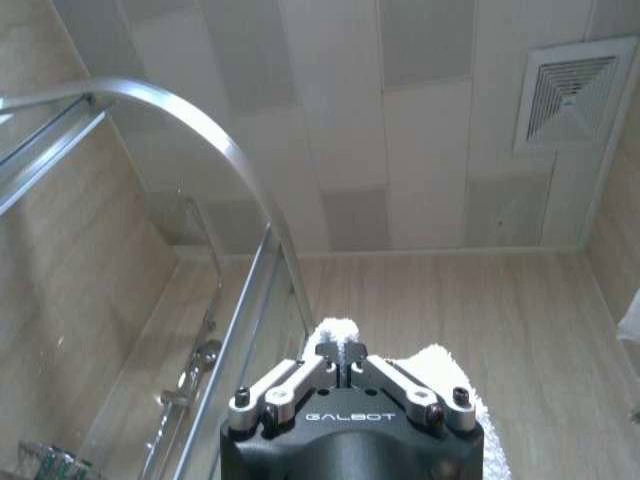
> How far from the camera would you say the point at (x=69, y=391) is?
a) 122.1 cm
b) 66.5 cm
a)
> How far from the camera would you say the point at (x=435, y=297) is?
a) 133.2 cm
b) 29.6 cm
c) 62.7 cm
a)
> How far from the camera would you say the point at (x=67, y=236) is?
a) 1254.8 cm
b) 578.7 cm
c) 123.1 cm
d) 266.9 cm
c)
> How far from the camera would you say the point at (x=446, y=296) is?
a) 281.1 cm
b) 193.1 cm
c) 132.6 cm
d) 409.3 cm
c)
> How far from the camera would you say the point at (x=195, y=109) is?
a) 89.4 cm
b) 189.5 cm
a)
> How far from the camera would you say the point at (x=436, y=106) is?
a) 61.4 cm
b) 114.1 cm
b)
